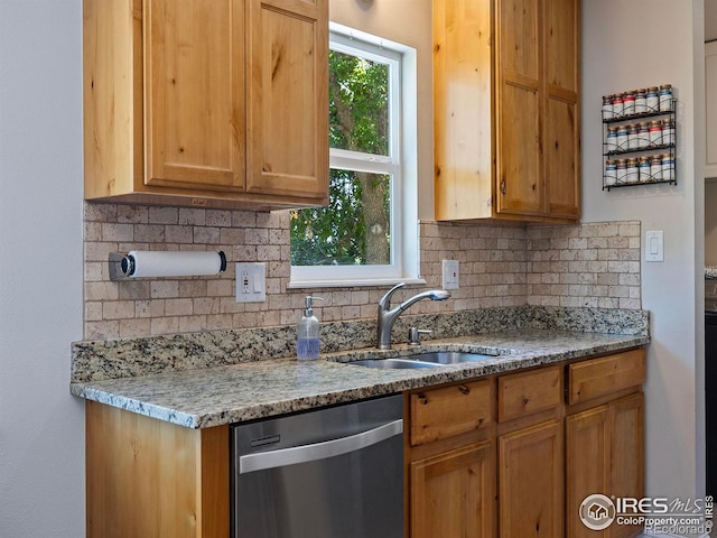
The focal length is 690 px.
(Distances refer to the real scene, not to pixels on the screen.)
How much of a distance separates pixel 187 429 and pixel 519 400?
1242 mm

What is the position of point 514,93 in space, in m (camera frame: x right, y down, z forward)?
(0.64, -0.72, 2.85)

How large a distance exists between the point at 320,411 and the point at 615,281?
6.34ft

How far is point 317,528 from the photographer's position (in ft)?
5.41

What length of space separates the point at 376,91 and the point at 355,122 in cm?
19

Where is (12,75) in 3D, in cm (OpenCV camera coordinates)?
(-89, -50, 179)

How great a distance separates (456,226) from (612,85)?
0.97 metres

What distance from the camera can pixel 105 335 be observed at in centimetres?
195

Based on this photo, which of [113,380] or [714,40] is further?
[714,40]

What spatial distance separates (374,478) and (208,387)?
1.61 ft

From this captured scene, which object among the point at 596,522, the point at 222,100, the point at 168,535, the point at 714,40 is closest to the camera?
the point at 168,535

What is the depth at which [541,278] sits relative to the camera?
134 inches

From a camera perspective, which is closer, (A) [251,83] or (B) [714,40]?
(A) [251,83]

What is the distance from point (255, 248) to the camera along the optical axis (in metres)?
2.33

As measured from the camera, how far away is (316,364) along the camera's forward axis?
221cm

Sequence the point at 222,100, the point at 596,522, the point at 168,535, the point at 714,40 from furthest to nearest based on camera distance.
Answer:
the point at 714,40, the point at 596,522, the point at 222,100, the point at 168,535

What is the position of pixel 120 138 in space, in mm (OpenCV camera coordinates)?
(-608, -334, 1771)

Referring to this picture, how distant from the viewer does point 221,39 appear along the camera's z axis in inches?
73.7

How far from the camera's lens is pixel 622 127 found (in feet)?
10.1

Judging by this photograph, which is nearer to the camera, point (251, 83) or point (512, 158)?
point (251, 83)

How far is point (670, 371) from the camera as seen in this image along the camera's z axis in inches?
117

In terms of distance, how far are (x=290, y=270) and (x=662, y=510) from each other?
193 centimetres

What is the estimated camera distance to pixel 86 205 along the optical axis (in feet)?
6.31
